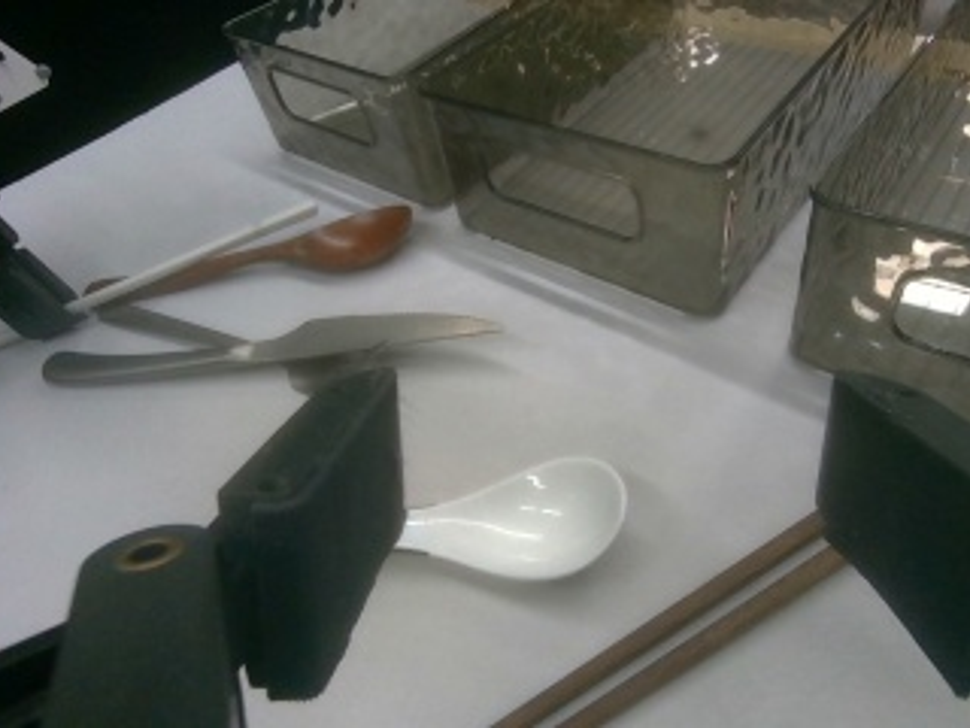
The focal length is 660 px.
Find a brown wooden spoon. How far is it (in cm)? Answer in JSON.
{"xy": [356, 241], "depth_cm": 32.8}
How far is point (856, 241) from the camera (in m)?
0.21
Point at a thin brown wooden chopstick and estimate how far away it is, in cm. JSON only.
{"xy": [804, 532], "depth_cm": 21.4}
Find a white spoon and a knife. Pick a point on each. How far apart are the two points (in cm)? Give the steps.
White spoon: pixel (531, 526), depth ≈ 23.2 cm
Knife: pixel (350, 335), depth ≈ 28.9 cm
Gap across the image ≈ 10.7 cm
Depth gap = 28.9 - 23.2 = 5.7 cm
Distance = sqrt(gap across the image^2 + depth gap^2) = sqrt(10.7^2 + 5.7^2) = 12.1 cm
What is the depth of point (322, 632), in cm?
6.8
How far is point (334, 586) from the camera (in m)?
0.07
